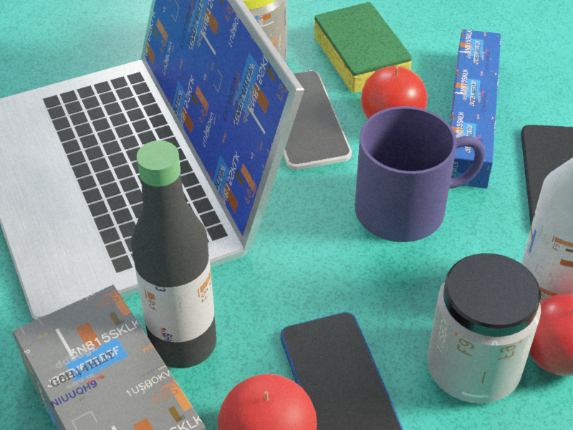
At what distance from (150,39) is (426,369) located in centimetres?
48.1

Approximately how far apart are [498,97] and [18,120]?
0.521 meters

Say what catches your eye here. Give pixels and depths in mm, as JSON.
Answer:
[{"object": "sponge", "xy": [359, 43], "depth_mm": 1121}, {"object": "bottle", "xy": [172, 263], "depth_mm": 768}]

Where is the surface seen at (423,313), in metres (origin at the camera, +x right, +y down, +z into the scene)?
(0.125, 0.089, 0.911)

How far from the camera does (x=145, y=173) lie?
0.717 metres

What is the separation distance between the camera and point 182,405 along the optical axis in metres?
0.780

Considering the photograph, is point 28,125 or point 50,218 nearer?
point 50,218

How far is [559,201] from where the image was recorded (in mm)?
810

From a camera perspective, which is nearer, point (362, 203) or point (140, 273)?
point (140, 273)

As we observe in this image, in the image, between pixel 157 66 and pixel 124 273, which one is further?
pixel 157 66

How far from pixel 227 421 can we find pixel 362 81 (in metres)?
0.467

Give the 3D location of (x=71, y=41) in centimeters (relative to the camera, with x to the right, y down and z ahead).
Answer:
(-25.2, -20.3, 117.4)

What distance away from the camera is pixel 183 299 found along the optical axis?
80.1cm

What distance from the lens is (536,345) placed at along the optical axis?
2.751 feet

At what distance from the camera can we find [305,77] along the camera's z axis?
44.01 inches

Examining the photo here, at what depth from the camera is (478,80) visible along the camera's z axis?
42.04 inches

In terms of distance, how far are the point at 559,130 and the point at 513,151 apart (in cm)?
5.6

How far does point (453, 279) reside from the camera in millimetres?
797
